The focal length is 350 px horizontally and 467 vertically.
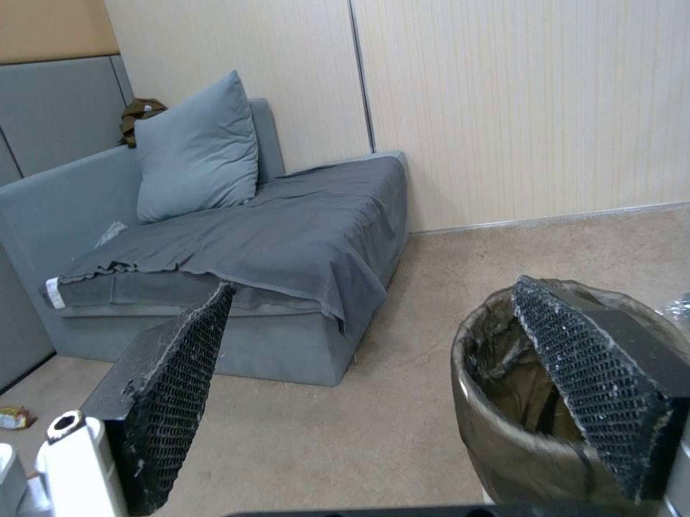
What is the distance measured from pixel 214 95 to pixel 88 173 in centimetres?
63.5

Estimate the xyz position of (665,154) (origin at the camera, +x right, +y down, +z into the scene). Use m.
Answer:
(1.039, -0.264, 1.125)

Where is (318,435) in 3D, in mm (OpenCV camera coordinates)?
(-58, 301, 818)

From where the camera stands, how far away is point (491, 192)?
4.516 ft

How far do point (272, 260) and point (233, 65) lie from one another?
41.06 inches

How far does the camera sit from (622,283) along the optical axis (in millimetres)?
940

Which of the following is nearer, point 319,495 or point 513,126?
point 319,495

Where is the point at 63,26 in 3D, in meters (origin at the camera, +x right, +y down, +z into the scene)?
(-1.256, -0.799, 1.573)

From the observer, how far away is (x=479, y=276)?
115.7cm

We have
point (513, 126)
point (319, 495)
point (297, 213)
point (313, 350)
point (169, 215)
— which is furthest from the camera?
point (169, 215)

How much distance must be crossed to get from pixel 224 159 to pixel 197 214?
0.643ft

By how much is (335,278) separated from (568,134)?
96.1 centimetres

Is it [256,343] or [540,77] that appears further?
[540,77]

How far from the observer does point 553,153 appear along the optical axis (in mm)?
1246

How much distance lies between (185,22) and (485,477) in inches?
69.92

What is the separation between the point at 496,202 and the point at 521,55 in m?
0.403

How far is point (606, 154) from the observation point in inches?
46.63

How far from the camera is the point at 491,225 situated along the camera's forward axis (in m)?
1.414

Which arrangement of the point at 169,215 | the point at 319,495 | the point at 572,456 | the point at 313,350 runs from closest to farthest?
the point at 572,456 → the point at 319,495 → the point at 313,350 → the point at 169,215

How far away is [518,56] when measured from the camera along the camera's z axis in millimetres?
1180

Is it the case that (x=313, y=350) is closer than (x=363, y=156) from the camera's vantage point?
Yes

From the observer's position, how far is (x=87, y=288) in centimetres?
119.0

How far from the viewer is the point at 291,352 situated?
0.947 metres
